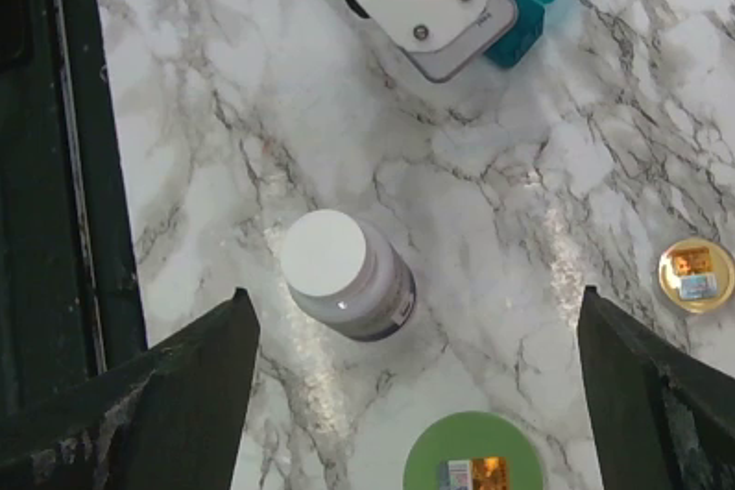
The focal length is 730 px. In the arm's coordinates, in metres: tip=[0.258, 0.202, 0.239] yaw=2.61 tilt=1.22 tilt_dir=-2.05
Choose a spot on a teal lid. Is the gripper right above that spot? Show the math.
Teal lid: at (473, 470)
Spot straight below the gripper: (491, 417)
Error right in the image ≈ 0.001 m
Error up in the image ≈ -0.027 m
Image right, in the arm's axes = (cos(yaw), sin(yaw)) = (cos(2.61), sin(2.61)) = (-0.862, 0.507)
Image up, in the arm's axes = (-sin(yaw), cos(yaw)) = (-0.507, -0.862)
Move = error right × image right + error up × image up = 0.001 × (-0.862, 0.507) + (-0.027) × (-0.507, -0.862) = (0.013, 0.024) m
Goal = tip + move = (0.258, 0.202) + (0.013, 0.024) = (0.271, 0.226) m
Length of the move = √(0.013² + 0.024²) = 0.027 m
Lined up (within 0.02 m)? 0.027 ≥ 0.02, so no
